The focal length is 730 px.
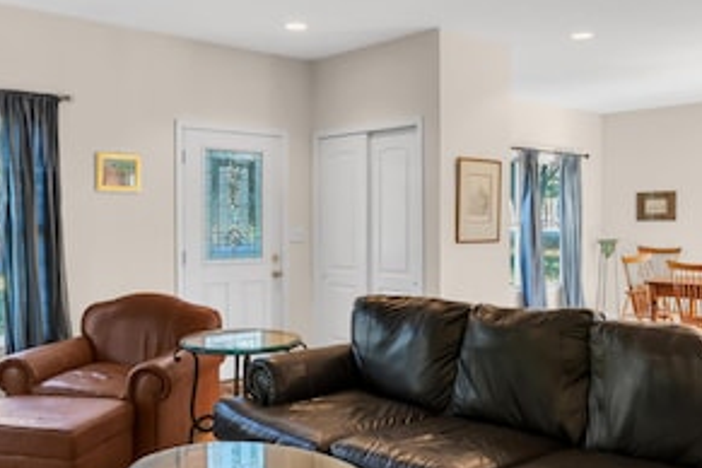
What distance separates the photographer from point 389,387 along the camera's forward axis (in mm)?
3482

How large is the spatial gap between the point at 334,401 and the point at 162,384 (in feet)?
3.06

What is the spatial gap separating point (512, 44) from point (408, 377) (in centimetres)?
305

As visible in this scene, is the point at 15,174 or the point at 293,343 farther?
the point at 15,174

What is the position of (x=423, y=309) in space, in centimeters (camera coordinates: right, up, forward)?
(35, -36, 351)

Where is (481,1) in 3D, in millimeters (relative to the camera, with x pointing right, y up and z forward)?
(790, 1413, 4341)

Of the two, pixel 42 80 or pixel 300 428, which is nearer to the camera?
pixel 300 428

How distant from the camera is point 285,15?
467cm

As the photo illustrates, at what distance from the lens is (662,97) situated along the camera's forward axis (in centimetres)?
775

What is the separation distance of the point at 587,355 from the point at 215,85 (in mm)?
3633

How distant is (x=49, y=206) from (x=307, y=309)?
7.37 ft

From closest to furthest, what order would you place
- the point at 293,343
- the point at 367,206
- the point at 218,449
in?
the point at 218,449 → the point at 293,343 → the point at 367,206

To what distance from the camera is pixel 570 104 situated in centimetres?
824

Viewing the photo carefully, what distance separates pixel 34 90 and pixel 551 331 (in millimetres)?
3563

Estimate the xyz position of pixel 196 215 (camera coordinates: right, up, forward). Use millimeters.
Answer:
(-1145, 143, 5460)

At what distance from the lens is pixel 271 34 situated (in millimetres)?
5168

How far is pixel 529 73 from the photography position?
255 inches

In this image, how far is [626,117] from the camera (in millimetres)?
8690

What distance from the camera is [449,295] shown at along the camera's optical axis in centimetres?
515

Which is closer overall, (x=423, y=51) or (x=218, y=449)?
(x=218, y=449)

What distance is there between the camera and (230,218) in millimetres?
5671

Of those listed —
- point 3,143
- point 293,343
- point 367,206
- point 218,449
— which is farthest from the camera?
point 367,206

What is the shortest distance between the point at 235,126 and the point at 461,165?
1.78 metres
